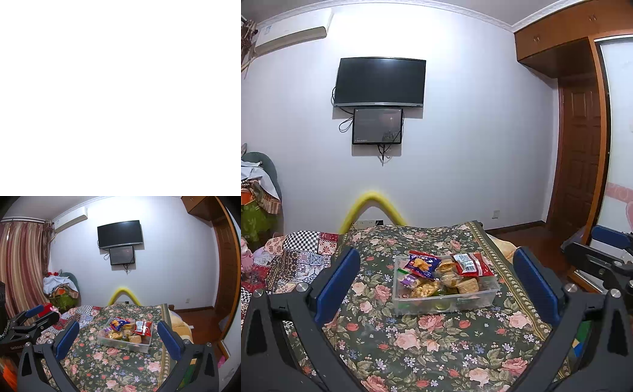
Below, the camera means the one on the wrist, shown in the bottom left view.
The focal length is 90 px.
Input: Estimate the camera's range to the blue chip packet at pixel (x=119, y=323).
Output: Estimated at 17.3 in.
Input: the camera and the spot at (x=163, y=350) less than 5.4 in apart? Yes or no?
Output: No
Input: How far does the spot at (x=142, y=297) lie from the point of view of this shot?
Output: Approximately 62.4 in.
